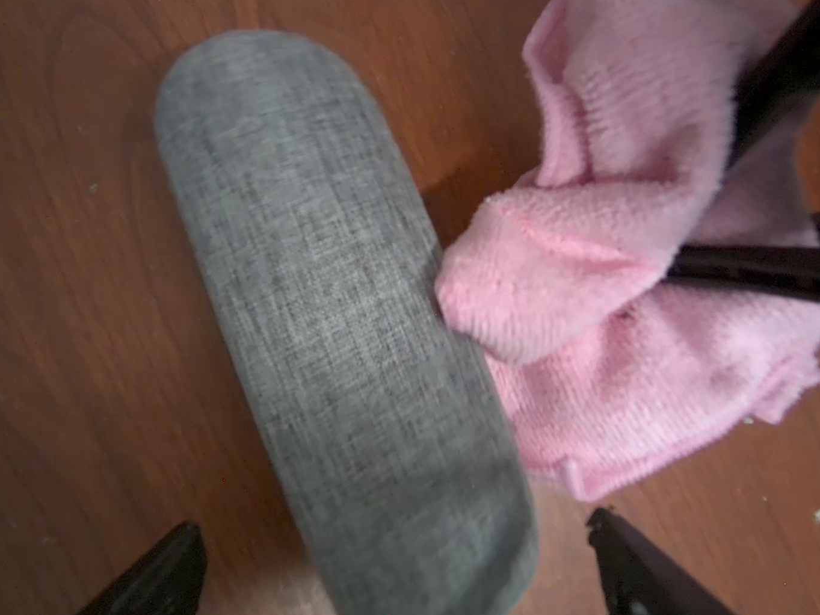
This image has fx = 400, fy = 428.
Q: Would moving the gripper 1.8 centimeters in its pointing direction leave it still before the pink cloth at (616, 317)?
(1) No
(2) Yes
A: (2)
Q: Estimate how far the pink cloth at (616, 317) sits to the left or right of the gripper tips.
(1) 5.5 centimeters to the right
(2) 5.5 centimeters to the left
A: (1)
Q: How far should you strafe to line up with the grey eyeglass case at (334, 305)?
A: 1.6 centimeters to the left
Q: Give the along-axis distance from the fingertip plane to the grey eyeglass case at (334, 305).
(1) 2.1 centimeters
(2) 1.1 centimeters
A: (1)
